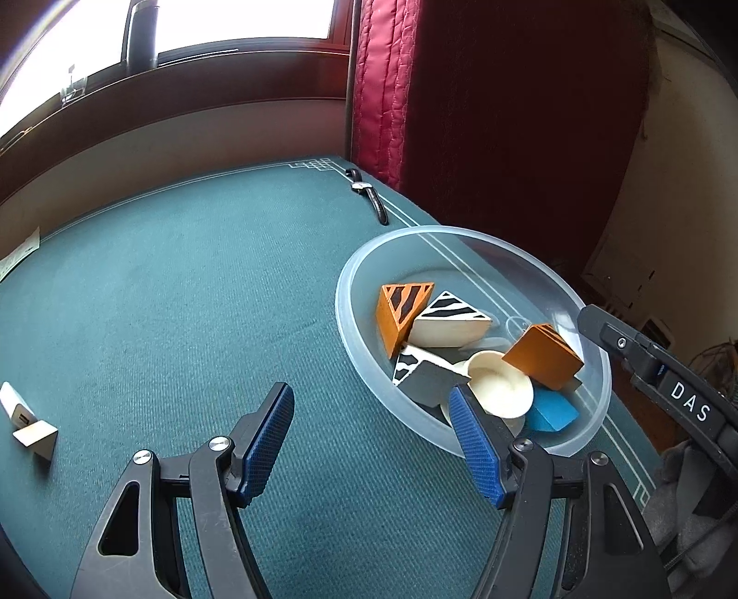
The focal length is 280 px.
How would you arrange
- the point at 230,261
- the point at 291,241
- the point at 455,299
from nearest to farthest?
the point at 455,299 < the point at 230,261 < the point at 291,241

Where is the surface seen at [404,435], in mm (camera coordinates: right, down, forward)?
(20, 71, 152)

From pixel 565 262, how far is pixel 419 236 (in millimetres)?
1206

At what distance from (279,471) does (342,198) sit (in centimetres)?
33.1

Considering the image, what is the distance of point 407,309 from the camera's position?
18.0 cm

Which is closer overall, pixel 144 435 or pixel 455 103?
pixel 144 435

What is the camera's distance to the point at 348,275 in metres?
0.193

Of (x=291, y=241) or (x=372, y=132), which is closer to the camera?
(x=291, y=241)

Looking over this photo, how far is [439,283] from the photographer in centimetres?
25.5

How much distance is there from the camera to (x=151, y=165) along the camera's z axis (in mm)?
363

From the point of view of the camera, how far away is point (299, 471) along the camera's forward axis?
0.129 meters

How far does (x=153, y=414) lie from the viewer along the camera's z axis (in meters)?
0.130

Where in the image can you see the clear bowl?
[595,405]

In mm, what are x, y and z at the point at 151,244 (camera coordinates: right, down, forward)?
(-249, -77, 246)

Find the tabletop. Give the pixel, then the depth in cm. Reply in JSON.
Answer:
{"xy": [207, 299], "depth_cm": 20.4}

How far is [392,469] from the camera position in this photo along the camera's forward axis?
0.137 meters

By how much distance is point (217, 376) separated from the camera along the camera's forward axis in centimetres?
15.9

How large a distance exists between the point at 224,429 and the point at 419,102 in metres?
0.432

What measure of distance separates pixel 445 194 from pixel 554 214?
52.8cm
